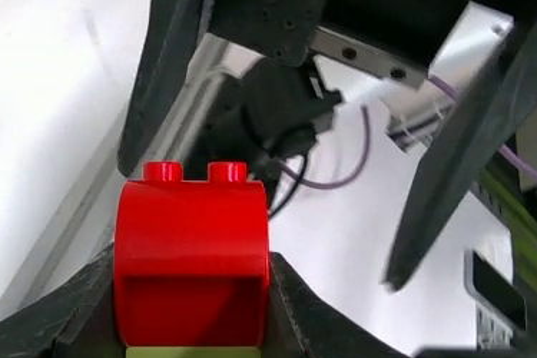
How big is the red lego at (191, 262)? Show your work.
Physical size ≈ 3.5 cm
Edges: (191, 182), (191, 345)
Size in the image = 345 - 182 = 163 px
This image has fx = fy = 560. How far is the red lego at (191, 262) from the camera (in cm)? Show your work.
Distance = focal length * physical size / size in the image = 560 * 3.5 / 163 = 12.0 cm
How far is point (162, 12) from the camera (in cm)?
17.0
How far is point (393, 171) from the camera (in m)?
0.800
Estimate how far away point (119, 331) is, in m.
0.107
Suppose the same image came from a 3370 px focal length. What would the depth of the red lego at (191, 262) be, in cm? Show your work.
Distance = focal length * physical size / size in the image = 3370 * 3.5 / 163 = 72.4 cm
